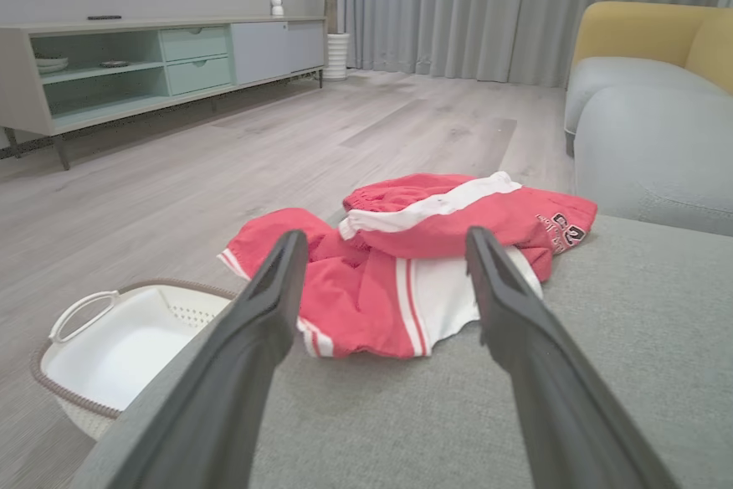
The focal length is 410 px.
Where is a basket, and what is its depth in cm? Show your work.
Position in the image: (94, 366)
Edge pixels: (57, 400), (172, 280)
Apparent size = √((172 − 57)² + (400 − 280)²) = 166 px
Real size ≈ 23.8 cm
Distance from the camera = focal length × real size ÷ apparent size = 410 × 23.8 ÷ 166 = 58.8 cm
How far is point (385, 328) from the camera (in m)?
0.271
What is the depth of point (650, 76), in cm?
176.1
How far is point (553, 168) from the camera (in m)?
1.712
